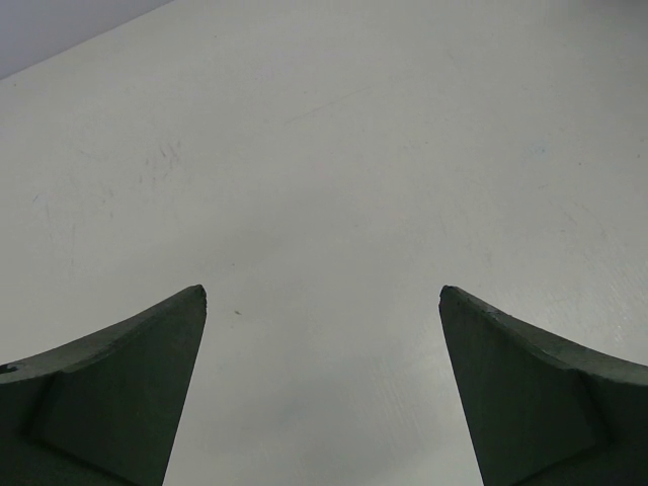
Where along the depth axis is the spot at pixel (14, 244), counting from the camera? Round it. Tell me briefly.
Its depth is about 0.43 meters.
What's nearer the camera in this picture, the spot at pixel (433, 16) or the spot at pixel (264, 280)? Tell me briefly.
The spot at pixel (264, 280) is nearer the lens.
depth of the spot at pixel (117, 156)
Round it. Tell me briefly.
About 0.45 meters from the camera.
In the actual world, the spot at pixel (433, 16) is how far from the spot at pixel (14, 244)? Round it. Tell me briefly.
It comes to 0.52 meters.
What's the camera depth reading for the spot at pixel (68, 298)? Round it. Tell me briefly.
Depth: 0.40 meters.
What is the distance between the camera and the spot at pixel (91, 261)? Round it. Tell me briefly.
Looks like 0.41 meters.
